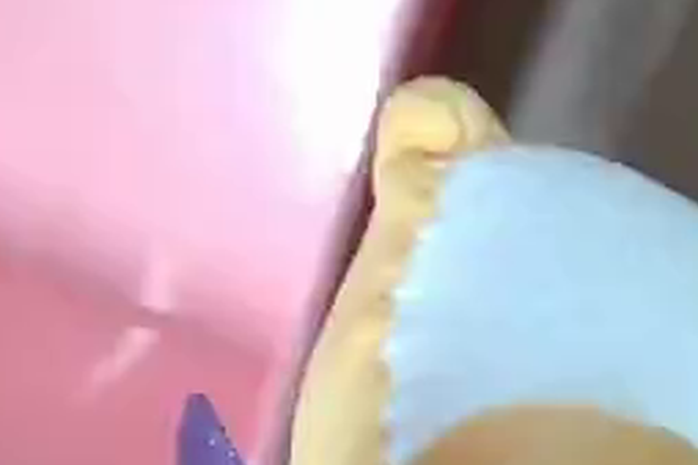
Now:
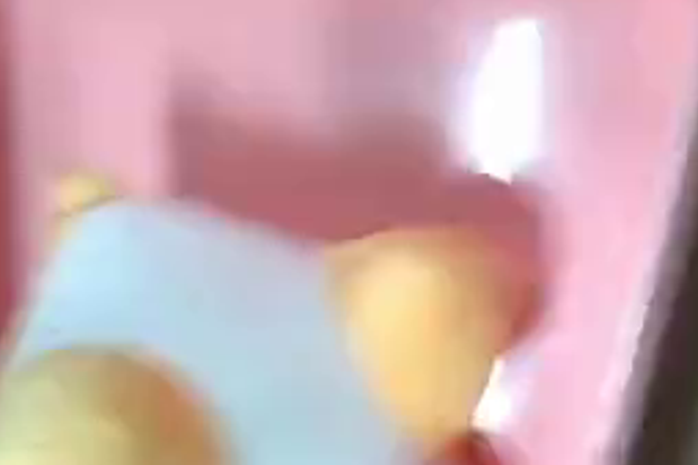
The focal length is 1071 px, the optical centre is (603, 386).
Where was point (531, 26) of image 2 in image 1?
out of view
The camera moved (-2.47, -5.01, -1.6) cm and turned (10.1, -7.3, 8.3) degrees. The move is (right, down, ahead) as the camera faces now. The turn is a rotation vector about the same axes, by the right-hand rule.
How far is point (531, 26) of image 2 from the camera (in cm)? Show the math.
In image 1: out of view, so can't triangulate
Depth: about 30.1 cm
